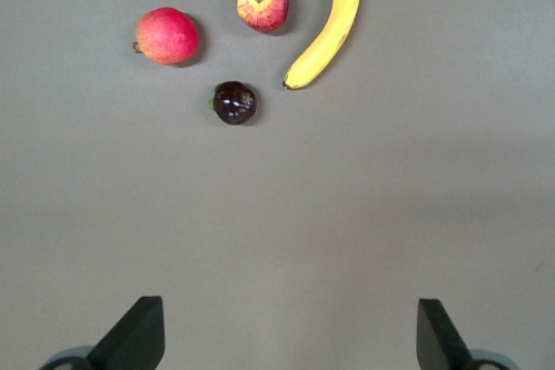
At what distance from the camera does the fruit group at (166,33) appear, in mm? 555 mm
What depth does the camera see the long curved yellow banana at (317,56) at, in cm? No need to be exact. 58 cm
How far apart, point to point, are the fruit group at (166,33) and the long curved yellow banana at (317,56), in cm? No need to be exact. 20 cm
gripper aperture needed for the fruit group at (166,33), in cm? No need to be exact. 8 cm
